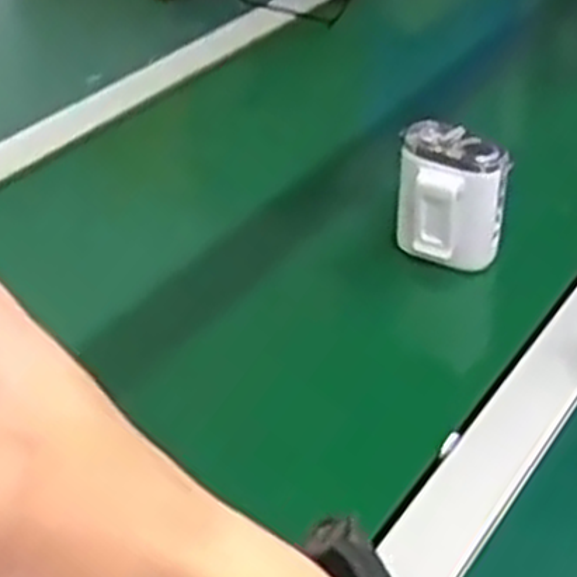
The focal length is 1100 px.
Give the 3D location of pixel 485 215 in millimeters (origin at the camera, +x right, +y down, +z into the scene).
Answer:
(125, -46, 696)

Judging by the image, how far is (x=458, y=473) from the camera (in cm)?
69.1

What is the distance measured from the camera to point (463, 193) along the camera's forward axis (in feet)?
2.239

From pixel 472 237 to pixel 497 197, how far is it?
31 millimetres

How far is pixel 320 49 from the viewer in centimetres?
115.3

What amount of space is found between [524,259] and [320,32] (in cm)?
49.3

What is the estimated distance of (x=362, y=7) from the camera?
3.903 ft

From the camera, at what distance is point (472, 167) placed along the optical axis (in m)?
0.677

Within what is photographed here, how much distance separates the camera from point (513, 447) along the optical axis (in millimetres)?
676

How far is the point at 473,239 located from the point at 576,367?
0.378 feet

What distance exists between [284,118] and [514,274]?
499 mm

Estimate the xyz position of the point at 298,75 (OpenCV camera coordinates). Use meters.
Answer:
(0.011, -0.224, 1.163)

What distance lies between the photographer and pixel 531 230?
0.727 meters

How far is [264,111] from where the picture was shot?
1170mm

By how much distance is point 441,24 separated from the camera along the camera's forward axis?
123.5cm

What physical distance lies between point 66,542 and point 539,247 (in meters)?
0.568

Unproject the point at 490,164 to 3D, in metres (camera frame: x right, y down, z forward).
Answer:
(0.125, -0.076, 0.676)
